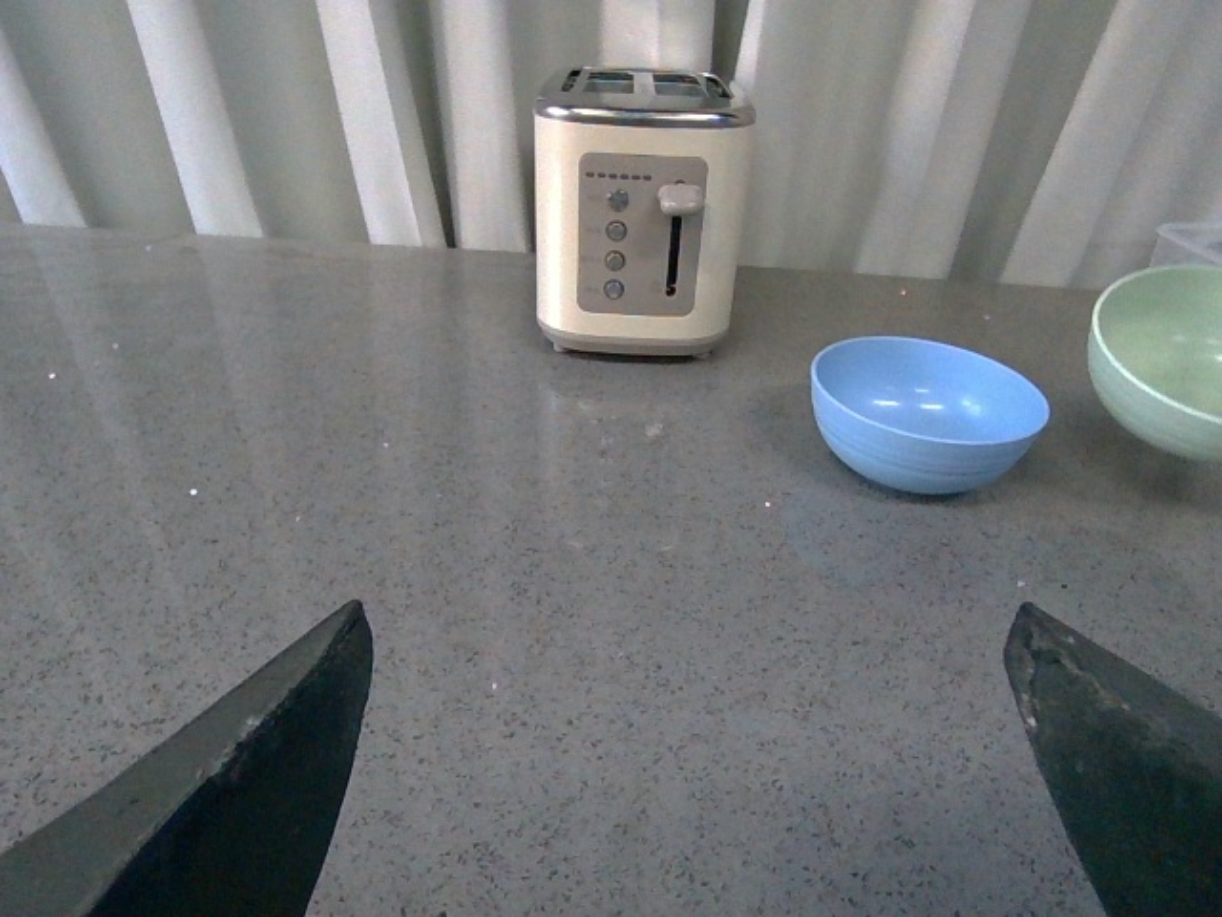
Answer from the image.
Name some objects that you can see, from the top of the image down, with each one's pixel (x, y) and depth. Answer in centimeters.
1. white curtain: [1035, 142], 71.5 cm
2. cream toaster: [642, 174], 50.1 cm
3. clear plastic container: [1177, 243], 68.0 cm
4. light green bowl: [1156, 339], 48.0 cm
5. blue bowl: [925, 417], 50.5 cm

